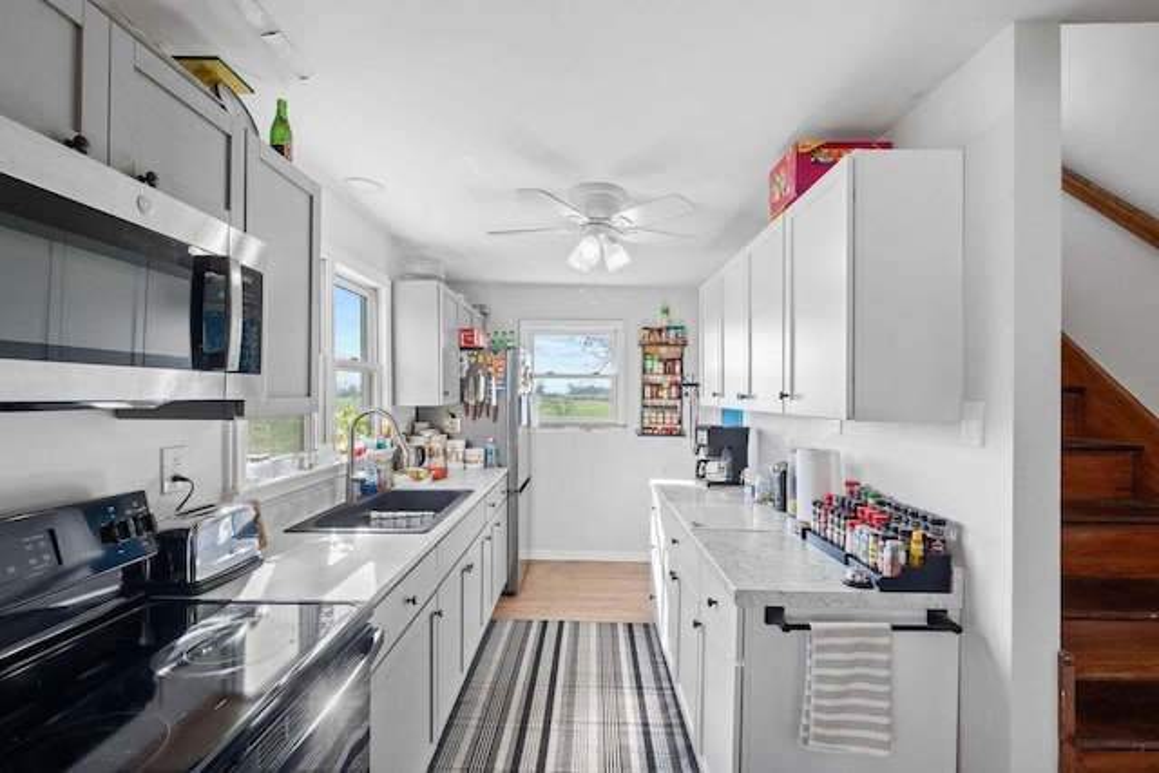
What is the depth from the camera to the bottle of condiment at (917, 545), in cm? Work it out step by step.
Opposite edges: (919, 529), (915, 566)
Physical size across the line of sight: about 10.8 cm
Size in pixels = sqrt((919 - 915)^2 + (566 - 529)^2) = 37 px
Focal length: about 510 px
Depth = focal length * physical size / size in pixels = 510 * 10.8 / 37 = 148.9 cm
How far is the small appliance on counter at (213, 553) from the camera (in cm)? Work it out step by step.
Opposite edges: (152, 558), (262, 558)
Physical size across the line of sight: about 29.6 cm
Size in pixels = 262 - 152 = 110 px
Depth = focal length * physical size / size in pixels = 510 * 29.6 / 110 = 137.2 cm
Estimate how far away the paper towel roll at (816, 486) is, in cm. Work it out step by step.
Opposite edges: (808, 447), (808, 522)
Physical size across the line of sight: about 30.2 cm
Size in pixels = 522 - 447 = 75 px
Depth = focal length * physical size / size in pixels = 510 * 30.2 / 75 = 205.4 cm
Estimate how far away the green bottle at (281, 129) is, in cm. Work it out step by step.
Opposite edges: (283, 98), (283, 156)
Physical size across the line of sight: about 19.0 cm
Size in pixels = 156 - 98 = 58 px
Depth = focal length * physical size / size in pixels = 510 * 19.0 / 58 = 167.1 cm
